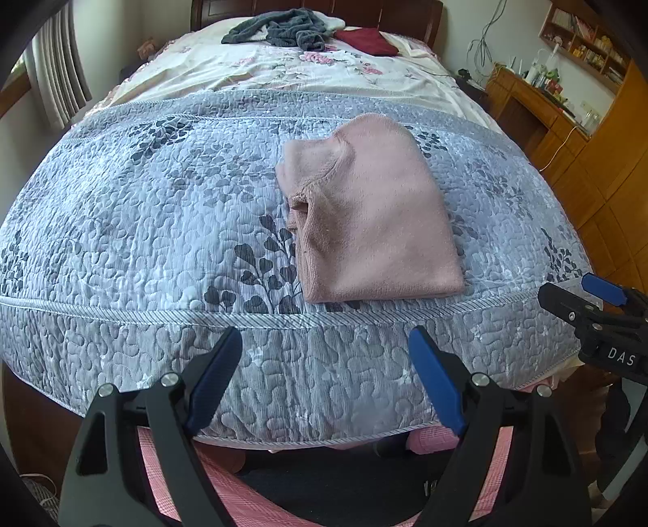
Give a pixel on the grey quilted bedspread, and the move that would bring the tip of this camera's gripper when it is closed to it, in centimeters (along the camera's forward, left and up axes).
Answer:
(142,227), offset (16.2, 27.1, 9.2)

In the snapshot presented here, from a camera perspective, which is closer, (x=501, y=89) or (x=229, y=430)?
(x=229, y=430)

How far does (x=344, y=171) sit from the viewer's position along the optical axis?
0.33 metres

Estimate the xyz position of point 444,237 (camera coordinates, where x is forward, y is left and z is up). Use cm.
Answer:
(29.7, -15.5, 3.7)

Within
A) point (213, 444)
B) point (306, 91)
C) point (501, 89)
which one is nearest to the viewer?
point (213, 444)

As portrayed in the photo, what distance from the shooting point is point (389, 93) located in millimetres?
660

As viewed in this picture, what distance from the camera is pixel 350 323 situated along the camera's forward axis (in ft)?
0.95

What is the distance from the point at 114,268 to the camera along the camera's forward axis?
0.824 feet

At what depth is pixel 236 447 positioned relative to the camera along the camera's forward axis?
21.5 centimetres

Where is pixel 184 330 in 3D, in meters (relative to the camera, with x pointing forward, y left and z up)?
(0.242, 0.158, -0.073)

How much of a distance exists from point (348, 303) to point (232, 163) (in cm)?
31.6

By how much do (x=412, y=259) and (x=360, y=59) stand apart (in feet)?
3.47

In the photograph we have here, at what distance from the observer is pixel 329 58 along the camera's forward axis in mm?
795

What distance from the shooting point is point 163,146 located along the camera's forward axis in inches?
15.96

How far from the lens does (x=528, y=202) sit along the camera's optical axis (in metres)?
0.47

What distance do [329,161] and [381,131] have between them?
0.10 meters

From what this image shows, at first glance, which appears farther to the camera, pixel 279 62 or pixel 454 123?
pixel 279 62

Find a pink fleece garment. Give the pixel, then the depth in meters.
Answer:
(373, 215), 0.303 meters

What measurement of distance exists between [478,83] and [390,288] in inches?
94.42
